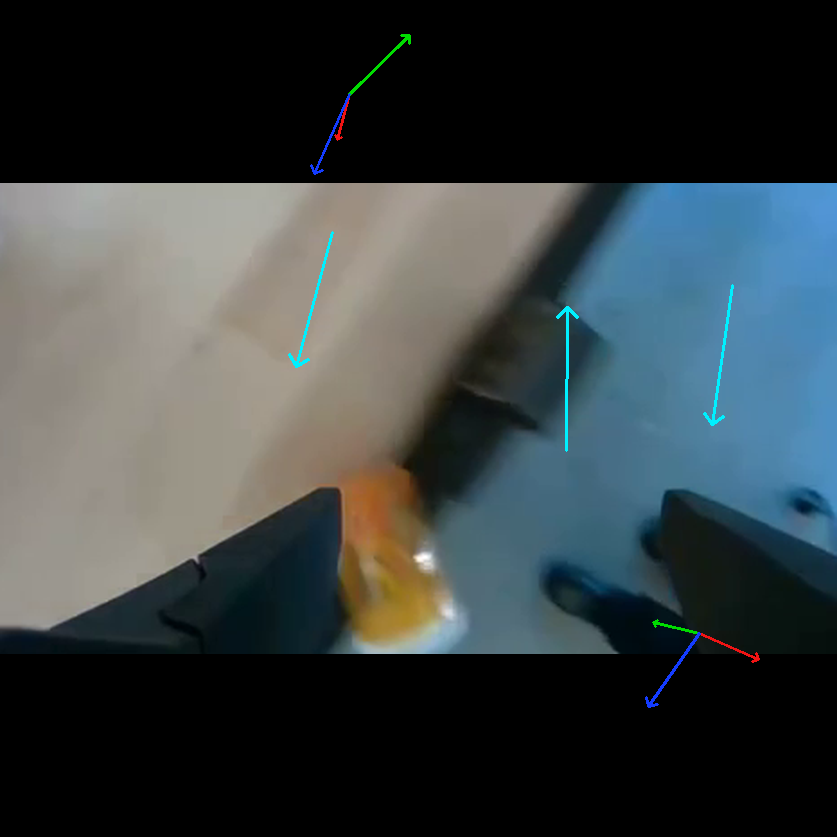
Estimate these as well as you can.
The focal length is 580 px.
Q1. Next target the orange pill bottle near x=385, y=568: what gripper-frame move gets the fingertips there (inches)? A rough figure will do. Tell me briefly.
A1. 1 inch to the left, 3 inches down and 4 inches forward.

